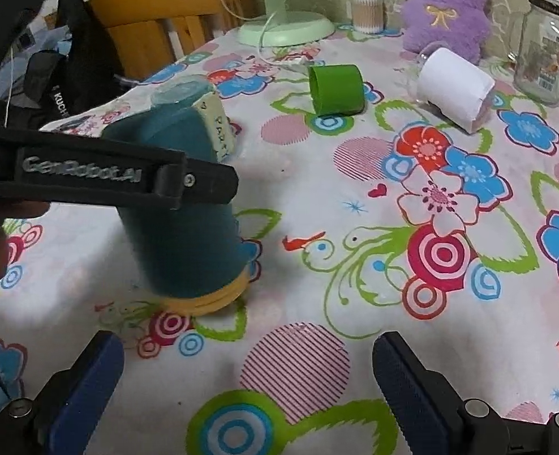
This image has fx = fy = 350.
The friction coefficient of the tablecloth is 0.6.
Question: does the camera sit more than 40 cm from the point at column 357, row 231
(yes/no)
Answer: no

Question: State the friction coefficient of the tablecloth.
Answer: The tablecloth's friction coefficient is 0.6.

Question: Can you tell if the point at column 446, row 251 is more than 30 cm away from the camera? (yes/no)
Answer: no

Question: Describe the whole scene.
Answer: A table is covered with a white cloth printed with colourful flowers, circles and swirls. A green cup and a white cup lie on their sides toward the back, near a purple plush toy and a clear glass jar. Black gripper parts reach in from the left and bottom edges, with a blurry teal cup-like object at the left.

Question: Say which is nearer to the lens: the floral tablecloth seen at column 447, row 306 or the point at column 417, row 220.
Answer: the floral tablecloth seen at column 447, row 306

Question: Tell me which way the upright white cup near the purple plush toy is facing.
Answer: The white cup near the purple plush toy isn't upright; it is lying on its side.

Question: How far away from the viewer does the point at column 476, row 103 sit?
Answer: roughly 27.3 cm

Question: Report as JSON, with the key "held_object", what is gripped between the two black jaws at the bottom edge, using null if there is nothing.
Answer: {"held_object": null}

